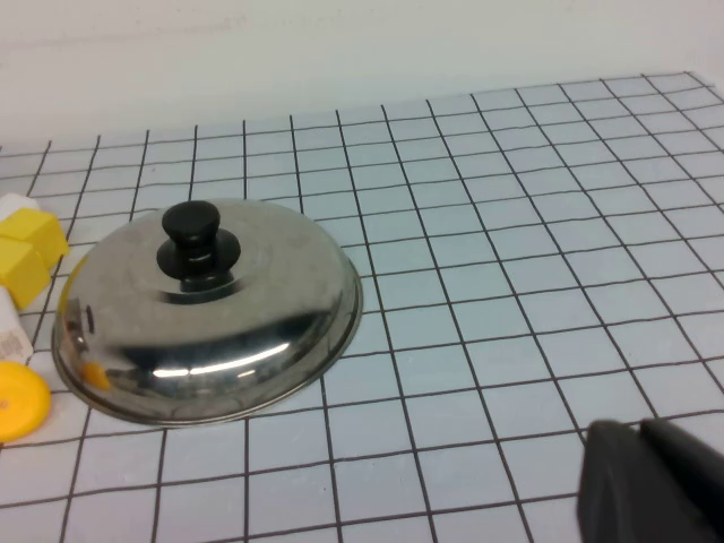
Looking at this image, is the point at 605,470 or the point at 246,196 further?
the point at 246,196

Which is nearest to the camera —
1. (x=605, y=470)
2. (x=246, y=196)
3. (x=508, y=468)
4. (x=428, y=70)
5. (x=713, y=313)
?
(x=605, y=470)

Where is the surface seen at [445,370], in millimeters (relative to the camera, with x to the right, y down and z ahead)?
(54, 54, 439)

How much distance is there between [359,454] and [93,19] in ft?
1.62

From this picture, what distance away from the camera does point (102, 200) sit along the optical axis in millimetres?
609

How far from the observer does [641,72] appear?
0.76 meters

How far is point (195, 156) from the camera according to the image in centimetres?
66.2

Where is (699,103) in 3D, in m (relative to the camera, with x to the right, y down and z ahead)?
(0.349, -0.188, 0.711)

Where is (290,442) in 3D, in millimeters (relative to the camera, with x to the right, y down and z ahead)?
(-40, 91, 398)

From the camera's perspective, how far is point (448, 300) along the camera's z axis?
49.1 centimetres

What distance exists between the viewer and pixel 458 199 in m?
0.59

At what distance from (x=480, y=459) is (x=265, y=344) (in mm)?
143

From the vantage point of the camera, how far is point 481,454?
15.29 inches

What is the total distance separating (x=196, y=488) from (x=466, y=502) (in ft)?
0.48

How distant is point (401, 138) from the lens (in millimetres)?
672

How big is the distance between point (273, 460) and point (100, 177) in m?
0.37

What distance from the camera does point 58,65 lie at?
0.67m

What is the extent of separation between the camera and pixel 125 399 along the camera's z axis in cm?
41.0

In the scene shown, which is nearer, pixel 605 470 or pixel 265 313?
pixel 605 470

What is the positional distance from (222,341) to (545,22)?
0.50 m

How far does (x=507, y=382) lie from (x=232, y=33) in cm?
44.3

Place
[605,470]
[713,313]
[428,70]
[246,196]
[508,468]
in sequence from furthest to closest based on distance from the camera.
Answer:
[428,70]
[246,196]
[713,313]
[508,468]
[605,470]

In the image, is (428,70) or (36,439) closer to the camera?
(36,439)
